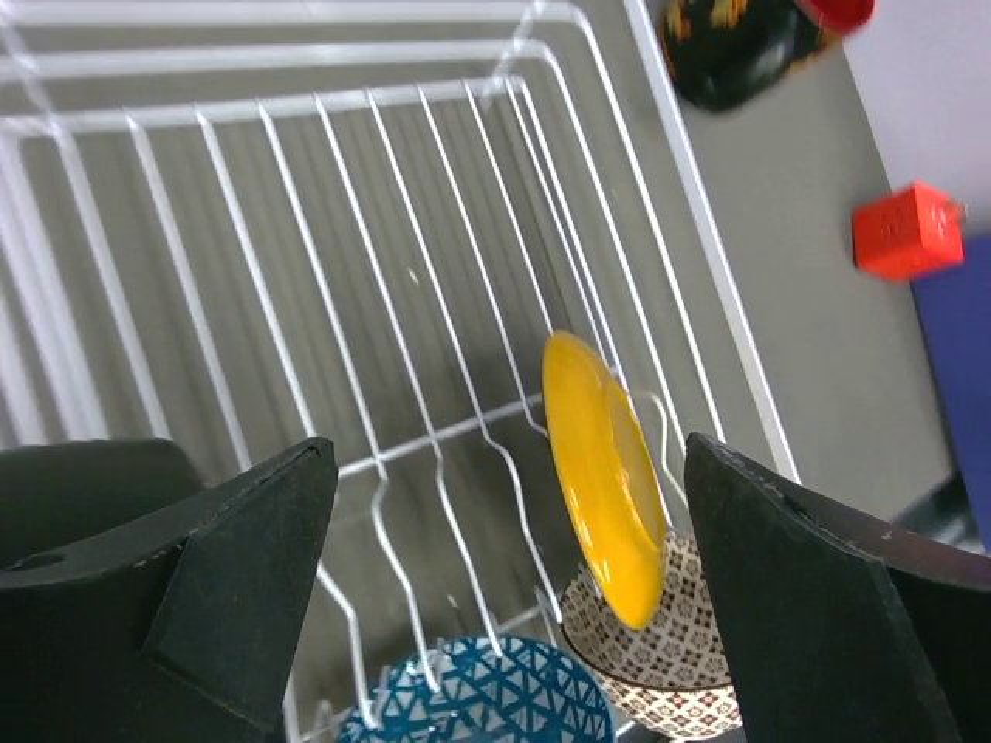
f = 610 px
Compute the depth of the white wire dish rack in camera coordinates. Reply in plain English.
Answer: From where the picture was taken, the white wire dish rack is about 12.3 in away.
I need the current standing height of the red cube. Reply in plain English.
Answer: The red cube rises 2.5 in from the table.
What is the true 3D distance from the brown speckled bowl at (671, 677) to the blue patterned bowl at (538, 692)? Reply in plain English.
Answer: The straight-line distance between the brown speckled bowl at (671, 677) and the blue patterned bowl at (538, 692) is 3.1 in.
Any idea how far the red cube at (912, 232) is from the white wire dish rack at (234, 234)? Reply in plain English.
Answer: Measured point to point, the red cube at (912, 232) and the white wire dish rack at (234, 234) are 20.7 in apart.
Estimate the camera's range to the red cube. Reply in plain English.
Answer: From the lens, the red cube is about 20.0 in away.
